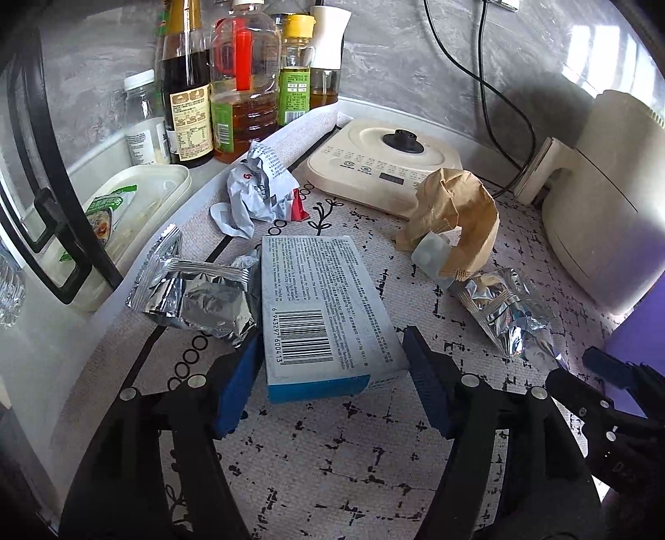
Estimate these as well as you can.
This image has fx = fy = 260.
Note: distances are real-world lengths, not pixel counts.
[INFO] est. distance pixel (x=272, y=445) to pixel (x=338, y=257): 0.116 m
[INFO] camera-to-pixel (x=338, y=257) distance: 0.157 m
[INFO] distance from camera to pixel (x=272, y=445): 0.107 m
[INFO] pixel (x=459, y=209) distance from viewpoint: 0.185 m
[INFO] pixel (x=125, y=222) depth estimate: 0.170 m
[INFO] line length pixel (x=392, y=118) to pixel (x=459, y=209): 0.256 m
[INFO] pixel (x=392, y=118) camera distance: 0.354 m
